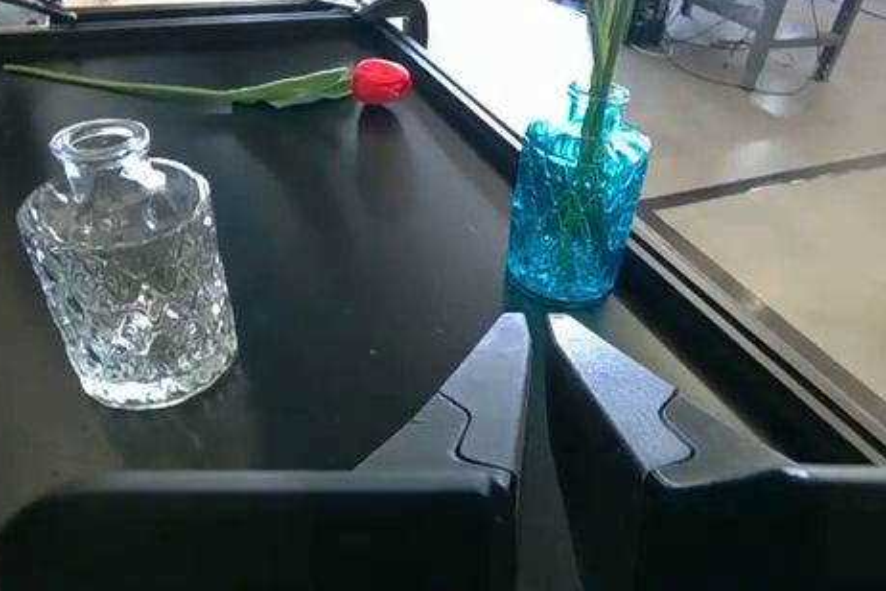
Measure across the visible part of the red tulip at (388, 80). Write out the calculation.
True size ≈ 4.5 cm
Endpoints: (353, 80), (411, 80)
Size in the image = 411 - 353 = 58 px
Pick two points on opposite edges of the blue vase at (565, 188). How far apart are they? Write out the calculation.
True size ≈ 6.0 cm
Endpoints: (519, 177), (636, 206)
Size in the image = √((636 - 519)² + (206 - 177)²) = 121 px
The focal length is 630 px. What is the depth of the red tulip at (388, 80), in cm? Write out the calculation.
Depth = focal length · true size / size in the image = 630 · 4.5 / 58 = 48.9 cm
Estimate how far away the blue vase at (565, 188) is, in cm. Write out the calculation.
Depth = focal length · true size / size in the image = 630 · 6.0 / 121 = 31.2 cm
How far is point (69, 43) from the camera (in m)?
0.538
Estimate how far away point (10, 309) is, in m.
0.288
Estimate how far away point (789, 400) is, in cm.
27.3
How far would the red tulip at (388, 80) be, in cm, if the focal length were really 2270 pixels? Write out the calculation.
Depth = focal length · true size / size in the image = 2270 · 4.5 / 58 = 176.1 cm
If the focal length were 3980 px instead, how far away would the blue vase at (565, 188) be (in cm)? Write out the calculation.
Depth = focal length · true size / size in the image = 3980 · 6.0 / 121 = 197.4 cm
